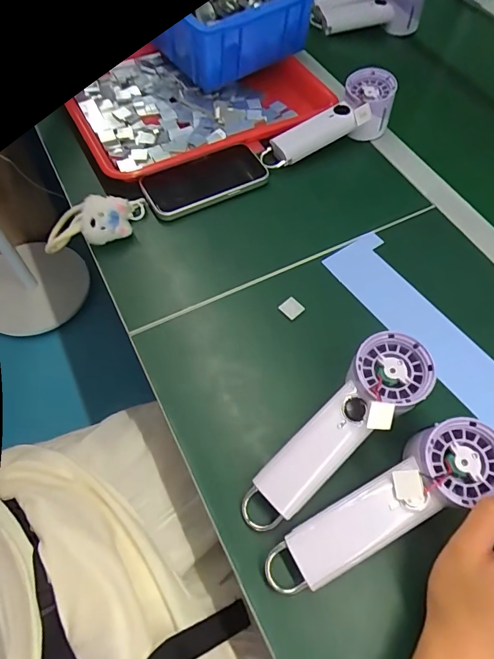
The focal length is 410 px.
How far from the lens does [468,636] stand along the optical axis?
0.828ft

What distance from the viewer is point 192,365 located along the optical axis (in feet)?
1.301

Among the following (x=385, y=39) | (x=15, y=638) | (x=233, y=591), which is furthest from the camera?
(x=385, y=39)

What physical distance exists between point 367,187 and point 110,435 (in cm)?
43.0

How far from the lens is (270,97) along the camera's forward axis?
535 mm

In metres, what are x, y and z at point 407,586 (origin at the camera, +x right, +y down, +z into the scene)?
(0.118, 0.189, 0.303)

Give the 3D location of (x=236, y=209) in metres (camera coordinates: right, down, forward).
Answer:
(-0.012, -0.141, 0.481)

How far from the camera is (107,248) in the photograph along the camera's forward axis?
1.502ft

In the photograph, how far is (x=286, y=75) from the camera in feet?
1.695

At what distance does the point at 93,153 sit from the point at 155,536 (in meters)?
0.432

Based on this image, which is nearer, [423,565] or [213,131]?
[423,565]

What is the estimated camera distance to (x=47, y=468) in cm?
43.1

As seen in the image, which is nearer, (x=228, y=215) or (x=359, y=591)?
(x=359, y=591)

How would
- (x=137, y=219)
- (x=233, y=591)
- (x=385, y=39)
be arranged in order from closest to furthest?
(x=233, y=591)
(x=137, y=219)
(x=385, y=39)

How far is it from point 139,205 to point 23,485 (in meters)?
0.320

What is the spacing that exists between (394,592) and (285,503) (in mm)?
102

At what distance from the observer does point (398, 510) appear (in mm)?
300

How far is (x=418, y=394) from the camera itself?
332 millimetres

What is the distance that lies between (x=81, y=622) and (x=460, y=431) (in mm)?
343

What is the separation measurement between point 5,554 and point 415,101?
3.648ft

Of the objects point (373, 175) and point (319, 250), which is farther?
point (373, 175)

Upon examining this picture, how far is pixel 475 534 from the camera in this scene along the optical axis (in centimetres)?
27.1

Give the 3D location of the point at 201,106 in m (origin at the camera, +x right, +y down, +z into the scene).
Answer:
(-0.059, -0.290, 0.536)
